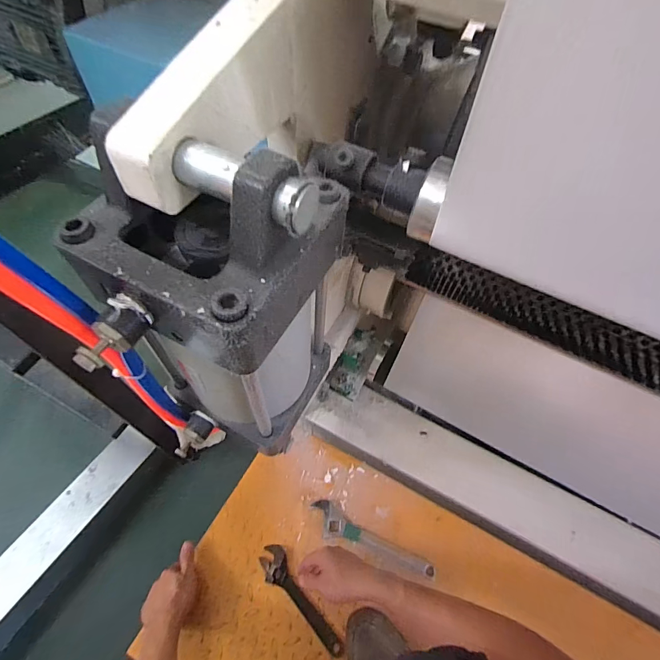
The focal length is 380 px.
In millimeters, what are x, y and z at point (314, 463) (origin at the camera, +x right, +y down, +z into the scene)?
(-32, 271, 774)

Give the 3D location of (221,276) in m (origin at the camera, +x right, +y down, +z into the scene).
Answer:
(-0.062, -0.031, 0.219)

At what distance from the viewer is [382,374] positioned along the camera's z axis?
2.686ft

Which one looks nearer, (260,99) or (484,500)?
(260,99)

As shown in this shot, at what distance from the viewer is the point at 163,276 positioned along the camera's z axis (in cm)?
21.8

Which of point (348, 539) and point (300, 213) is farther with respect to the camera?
point (348, 539)

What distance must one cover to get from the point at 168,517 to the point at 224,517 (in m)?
0.422

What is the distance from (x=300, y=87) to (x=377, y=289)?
42.6 centimetres

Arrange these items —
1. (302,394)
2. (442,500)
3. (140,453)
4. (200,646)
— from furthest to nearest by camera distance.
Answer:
1. (140,453)
2. (442,500)
3. (200,646)
4. (302,394)

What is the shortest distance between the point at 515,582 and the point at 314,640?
1.172ft

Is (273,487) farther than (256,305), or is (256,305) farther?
(273,487)

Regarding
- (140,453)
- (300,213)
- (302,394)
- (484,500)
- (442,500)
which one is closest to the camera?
(300,213)

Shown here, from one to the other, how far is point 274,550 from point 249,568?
0.052 m

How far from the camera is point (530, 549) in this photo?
708mm

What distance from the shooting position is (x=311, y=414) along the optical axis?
896 millimetres

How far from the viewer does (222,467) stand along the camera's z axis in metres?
1.099

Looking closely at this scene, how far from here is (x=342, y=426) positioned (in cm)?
88.8

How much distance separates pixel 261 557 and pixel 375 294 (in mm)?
512

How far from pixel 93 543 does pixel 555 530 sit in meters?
1.051

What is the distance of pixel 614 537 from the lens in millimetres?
829

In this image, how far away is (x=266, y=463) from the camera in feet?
2.526

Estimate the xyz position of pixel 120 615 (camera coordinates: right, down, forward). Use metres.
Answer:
(-0.542, 0.738, 0.991)

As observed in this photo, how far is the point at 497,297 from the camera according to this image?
0.448 metres
